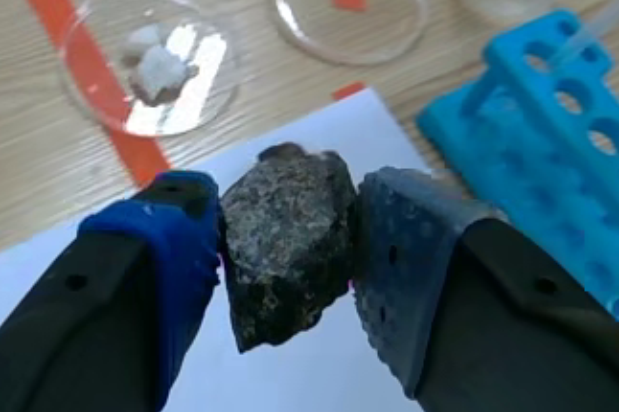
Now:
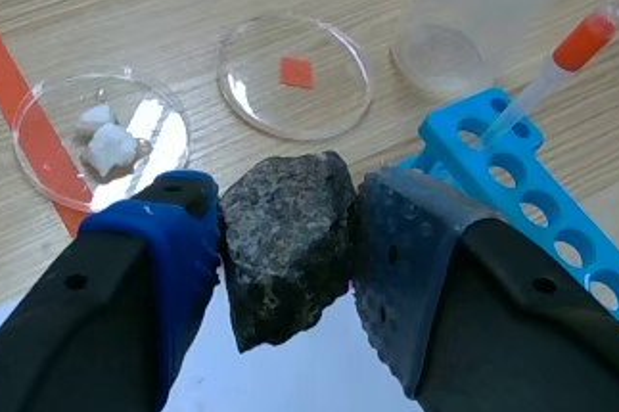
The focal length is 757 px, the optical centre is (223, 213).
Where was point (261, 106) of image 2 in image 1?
[312, 29]
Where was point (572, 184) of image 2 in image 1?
out of view
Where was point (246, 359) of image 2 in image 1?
hidden
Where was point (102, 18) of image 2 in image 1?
out of view
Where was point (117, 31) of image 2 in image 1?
out of view
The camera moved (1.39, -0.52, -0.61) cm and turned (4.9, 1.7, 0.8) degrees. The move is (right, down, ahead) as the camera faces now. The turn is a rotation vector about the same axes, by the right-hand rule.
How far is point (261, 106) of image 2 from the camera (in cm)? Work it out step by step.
Match in image 1: (312, 29)
Lens distortion: small
Without the rotation = (312, 29) rotated by (-4.9, -1.7, -0.8) degrees = (286, 96)
Parallax in x = 286 - 261 = 25 px
Pixels from centre = 286 - 223 = 63 px
Depth = (focal length * move right - pixels from centre * move ahead) / parallax = (757 * 1.39 - 63 * (-0.61)) / 25 = (1052.23 - (-38.43)) / 25 = 1090.66 / 25 = 43.6 cm
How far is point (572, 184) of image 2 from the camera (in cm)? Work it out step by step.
Match in image 1: out of view, so can't triangulate
Depth: about 43.3 cm
